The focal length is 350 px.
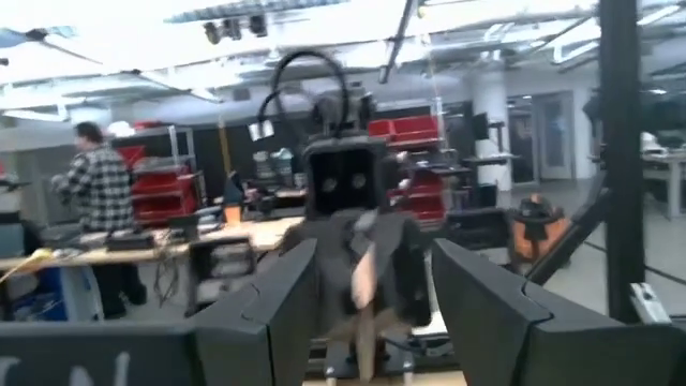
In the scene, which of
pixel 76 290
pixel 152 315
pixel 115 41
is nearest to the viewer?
pixel 76 290

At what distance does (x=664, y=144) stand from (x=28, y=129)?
307.27 inches

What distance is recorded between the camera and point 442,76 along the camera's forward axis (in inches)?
175.71

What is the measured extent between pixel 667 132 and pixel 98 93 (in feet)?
23.314

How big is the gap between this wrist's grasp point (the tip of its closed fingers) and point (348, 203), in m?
0.113

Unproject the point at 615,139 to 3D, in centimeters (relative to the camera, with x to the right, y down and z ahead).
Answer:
(35.0, -7.3, 44.6)

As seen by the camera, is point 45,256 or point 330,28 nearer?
point 45,256

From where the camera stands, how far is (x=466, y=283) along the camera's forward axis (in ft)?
0.264

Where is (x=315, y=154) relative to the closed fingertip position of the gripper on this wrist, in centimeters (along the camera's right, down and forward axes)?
(-2.9, -4.5, 10.6)

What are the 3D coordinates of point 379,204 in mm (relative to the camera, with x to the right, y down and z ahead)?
(22, 5, 220)

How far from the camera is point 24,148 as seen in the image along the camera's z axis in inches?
174.42

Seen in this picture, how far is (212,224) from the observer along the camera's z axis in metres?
2.183

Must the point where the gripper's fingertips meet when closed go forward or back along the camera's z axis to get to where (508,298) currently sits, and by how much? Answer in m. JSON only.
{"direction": "back", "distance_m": 0.043}

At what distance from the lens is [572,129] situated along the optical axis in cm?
430.0

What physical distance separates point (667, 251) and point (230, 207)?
362.0 cm

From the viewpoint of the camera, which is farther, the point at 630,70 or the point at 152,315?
the point at 152,315

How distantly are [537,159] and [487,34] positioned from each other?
1686 millimetres

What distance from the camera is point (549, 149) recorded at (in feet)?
14.120

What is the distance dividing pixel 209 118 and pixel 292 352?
5.129 metres

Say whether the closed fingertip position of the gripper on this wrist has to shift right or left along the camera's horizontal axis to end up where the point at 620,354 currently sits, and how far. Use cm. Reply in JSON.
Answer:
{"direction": "right", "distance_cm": 2.3}

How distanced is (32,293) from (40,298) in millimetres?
90

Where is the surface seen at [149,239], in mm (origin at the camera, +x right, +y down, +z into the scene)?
(-1045, 232, 1837)

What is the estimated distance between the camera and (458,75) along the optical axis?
4447mm

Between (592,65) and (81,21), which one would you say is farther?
(592,65)

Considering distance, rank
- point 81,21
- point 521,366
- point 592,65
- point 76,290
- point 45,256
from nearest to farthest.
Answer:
point 521,366
point 45,256
point 76,290
point 81,21
point 592,65

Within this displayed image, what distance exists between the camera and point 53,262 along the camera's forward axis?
5.954ft

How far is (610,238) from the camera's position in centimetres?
46.6
